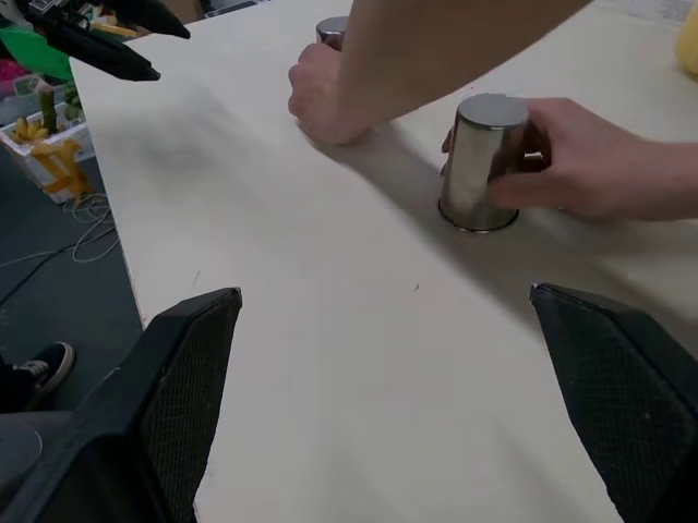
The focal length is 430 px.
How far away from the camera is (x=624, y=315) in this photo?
0.075 meters

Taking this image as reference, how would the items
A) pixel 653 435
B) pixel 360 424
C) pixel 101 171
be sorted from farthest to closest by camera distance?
pixel 101 171
pixel 360 424
pixel 653 435

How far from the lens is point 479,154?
0.871ft

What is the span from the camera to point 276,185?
36.9 cm

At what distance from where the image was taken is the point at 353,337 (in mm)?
254

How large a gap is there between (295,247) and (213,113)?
237 mm

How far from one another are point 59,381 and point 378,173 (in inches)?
42.82

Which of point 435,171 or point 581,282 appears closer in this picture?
point 581,282

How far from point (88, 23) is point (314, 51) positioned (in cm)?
18.4

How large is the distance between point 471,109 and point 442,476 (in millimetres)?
205

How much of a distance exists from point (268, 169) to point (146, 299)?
15.9 cm

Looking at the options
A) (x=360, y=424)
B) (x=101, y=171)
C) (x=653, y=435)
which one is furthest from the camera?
(x=101, y=171)

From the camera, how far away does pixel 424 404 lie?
21.9 cm

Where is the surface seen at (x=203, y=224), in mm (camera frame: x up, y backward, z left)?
(29, -343, 111)

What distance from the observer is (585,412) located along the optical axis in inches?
3.22

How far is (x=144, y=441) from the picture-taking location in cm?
5.7

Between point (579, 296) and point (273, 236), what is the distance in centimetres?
25.9

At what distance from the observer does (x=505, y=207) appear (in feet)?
0.911

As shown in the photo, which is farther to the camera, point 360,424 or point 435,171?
point 435,171

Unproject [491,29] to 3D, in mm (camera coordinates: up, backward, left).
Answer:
(103, -190, -66)

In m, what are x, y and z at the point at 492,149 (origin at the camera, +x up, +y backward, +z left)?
(0.068, -0.260, -0.091)

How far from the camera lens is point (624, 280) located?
0.872ft

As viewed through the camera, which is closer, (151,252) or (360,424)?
(360,424)
